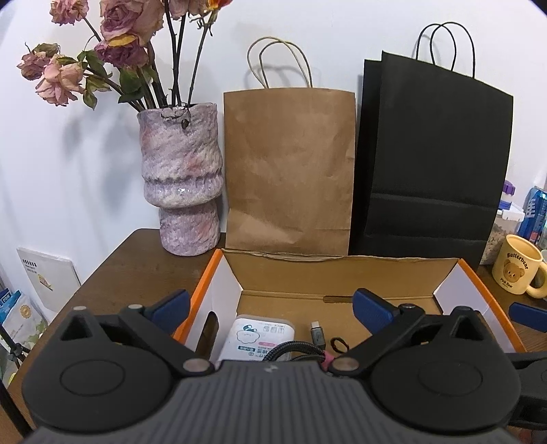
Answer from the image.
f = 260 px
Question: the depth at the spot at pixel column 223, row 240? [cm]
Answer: Around 45.9 centimeters.

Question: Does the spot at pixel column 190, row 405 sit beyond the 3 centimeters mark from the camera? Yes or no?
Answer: Yes.

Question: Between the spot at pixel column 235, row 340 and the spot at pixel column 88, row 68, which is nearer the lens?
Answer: The spot at pixel column 235, row 340.

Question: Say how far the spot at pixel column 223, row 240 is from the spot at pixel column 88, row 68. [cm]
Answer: Around 38.7 centimeters.

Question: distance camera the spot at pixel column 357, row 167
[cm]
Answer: Around 39.4 centimeters.

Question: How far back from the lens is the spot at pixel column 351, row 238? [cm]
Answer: Around 41.7 centimeters.

